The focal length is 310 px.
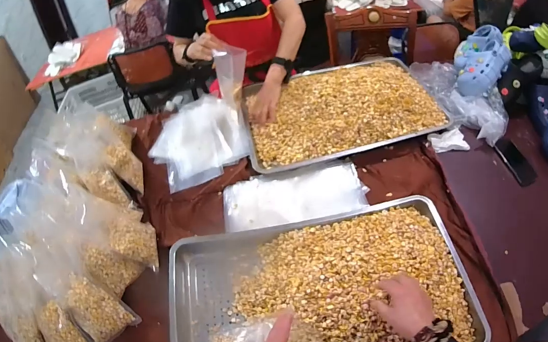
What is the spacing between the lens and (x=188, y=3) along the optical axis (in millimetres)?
859

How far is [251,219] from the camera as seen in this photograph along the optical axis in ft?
2.323

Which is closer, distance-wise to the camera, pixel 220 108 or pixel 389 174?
pixel 389 174

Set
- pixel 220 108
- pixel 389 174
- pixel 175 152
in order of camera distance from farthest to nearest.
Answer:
pixel 220 108 > pixel 175 152 > pixel 389 174

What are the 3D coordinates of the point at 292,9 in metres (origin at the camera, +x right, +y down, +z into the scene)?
(0.053, -0.492, 0.869)

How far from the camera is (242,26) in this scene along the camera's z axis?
35.24 inches

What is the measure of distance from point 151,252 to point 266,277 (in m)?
0.275

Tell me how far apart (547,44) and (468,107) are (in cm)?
38.1

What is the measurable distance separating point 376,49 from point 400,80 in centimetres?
63.0

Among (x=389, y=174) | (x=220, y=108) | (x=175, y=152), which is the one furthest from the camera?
(x=220, y=108)

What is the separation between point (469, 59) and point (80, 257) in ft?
4.340

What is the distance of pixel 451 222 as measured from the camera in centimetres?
63.4

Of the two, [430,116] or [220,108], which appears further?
[220,108]

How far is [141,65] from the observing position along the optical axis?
5.989ft

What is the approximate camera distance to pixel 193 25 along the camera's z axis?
2.917 ft

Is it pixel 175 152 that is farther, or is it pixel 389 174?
pixel 175 152

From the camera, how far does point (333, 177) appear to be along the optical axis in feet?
2.514

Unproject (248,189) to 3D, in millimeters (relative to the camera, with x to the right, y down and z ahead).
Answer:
(-61, 45, 767)

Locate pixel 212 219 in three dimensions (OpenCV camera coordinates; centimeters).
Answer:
(-14.7, 11.9, 74.1)

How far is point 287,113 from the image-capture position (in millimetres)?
886

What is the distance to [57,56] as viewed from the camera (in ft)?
7.556

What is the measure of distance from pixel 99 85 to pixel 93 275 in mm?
2180

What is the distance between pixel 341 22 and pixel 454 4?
1436 millimetres
